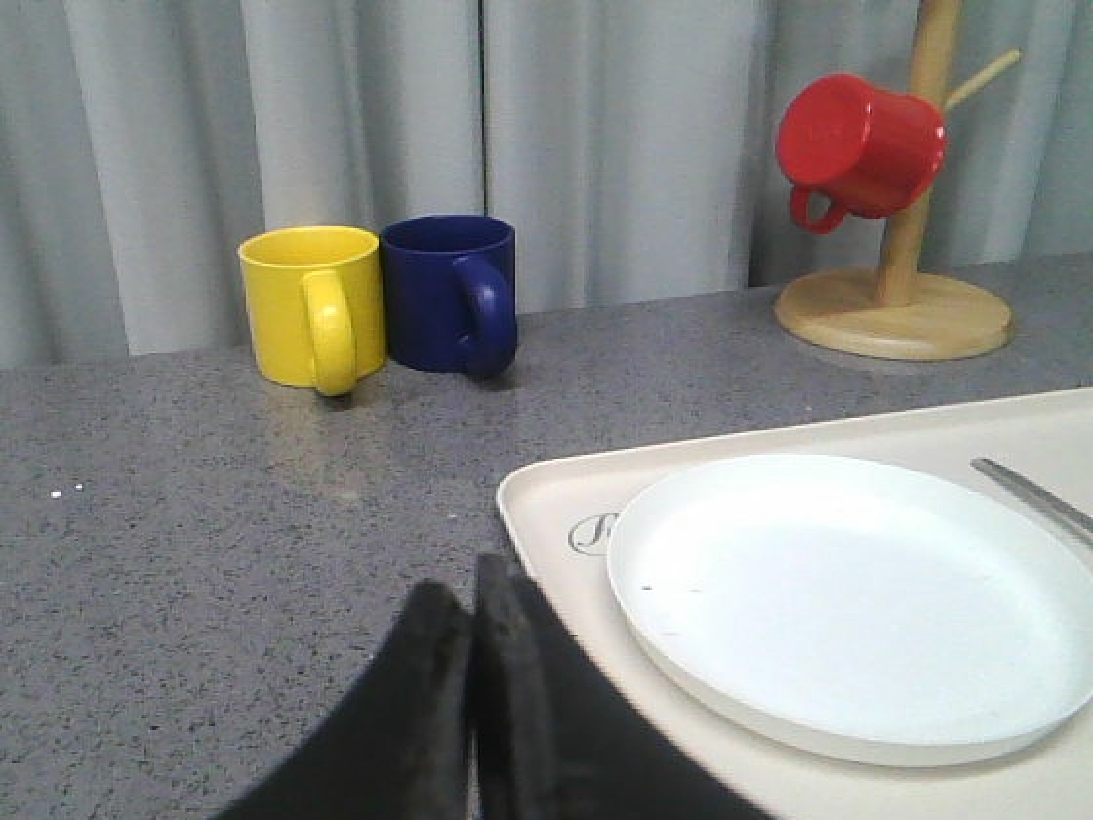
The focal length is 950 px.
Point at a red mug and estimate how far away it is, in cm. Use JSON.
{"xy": [861, 145], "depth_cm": 54.0}
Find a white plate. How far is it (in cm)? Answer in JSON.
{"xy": [861, 610], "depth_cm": 38.8}
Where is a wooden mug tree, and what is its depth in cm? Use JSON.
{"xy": [900, 313], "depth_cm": 64.7}
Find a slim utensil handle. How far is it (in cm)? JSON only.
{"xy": [1025, 489], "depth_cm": 46.2}
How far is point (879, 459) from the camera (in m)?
0.49
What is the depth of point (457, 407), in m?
0.58
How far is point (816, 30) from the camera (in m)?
0.67
